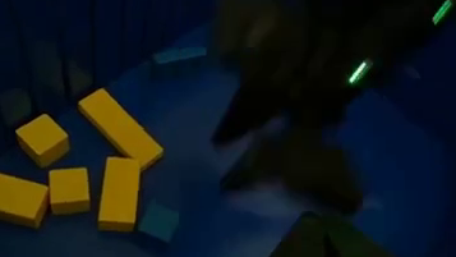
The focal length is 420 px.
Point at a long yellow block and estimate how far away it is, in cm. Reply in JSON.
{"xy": [120, 182], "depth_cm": 35.5}
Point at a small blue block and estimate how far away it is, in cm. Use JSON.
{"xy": [160, 218], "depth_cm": 36.3}
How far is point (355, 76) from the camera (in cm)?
26.3
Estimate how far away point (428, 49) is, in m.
0.475
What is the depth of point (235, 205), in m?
0.408
